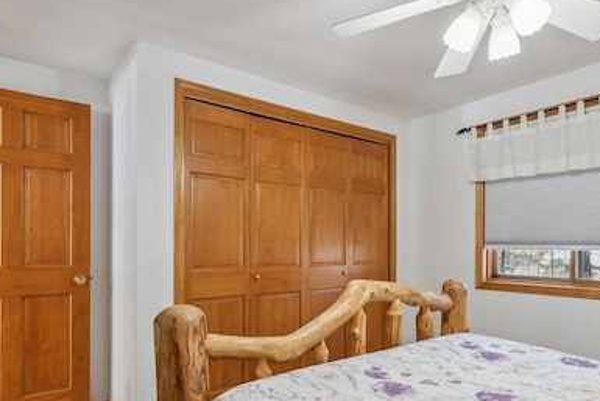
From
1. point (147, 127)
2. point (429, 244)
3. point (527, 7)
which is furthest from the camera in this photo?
point (429, 244)

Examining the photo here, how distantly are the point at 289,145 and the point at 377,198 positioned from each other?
1.02m

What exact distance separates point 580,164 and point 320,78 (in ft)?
5.99

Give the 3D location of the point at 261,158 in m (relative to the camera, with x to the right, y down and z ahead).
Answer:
(-0.27, -0.28, 3.00)

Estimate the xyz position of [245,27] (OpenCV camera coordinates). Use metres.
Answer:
(-0.29, -0.91, 2.39)

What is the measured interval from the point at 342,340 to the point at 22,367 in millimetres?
2178

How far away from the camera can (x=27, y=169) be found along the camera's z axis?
2.65m

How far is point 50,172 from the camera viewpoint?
273 cm

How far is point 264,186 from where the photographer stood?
2997mm

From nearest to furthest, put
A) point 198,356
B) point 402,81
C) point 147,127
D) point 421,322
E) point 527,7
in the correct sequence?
1. point 198,356
2. point 527,7
3. point 421,322
4. point 147,127
5. point 402,81

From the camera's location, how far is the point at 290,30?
7.91 ft

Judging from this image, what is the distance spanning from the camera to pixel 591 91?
9.14ft

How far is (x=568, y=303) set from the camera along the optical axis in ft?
8.95

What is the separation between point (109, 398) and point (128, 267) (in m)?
1.09

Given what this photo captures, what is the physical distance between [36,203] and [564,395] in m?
2.89

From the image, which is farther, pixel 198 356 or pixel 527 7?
pixel 527 7

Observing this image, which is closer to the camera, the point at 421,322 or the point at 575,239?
the point at 421,322

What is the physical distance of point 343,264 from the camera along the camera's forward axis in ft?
11.1

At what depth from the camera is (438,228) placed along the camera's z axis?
3.62 meters

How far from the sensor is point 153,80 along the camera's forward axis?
8.42 ft

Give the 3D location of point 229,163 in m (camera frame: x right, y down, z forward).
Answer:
(-0.46, -0.23, 2.84)

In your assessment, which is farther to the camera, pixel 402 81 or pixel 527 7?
pixel 402 81

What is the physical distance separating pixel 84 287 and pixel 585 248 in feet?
10.8
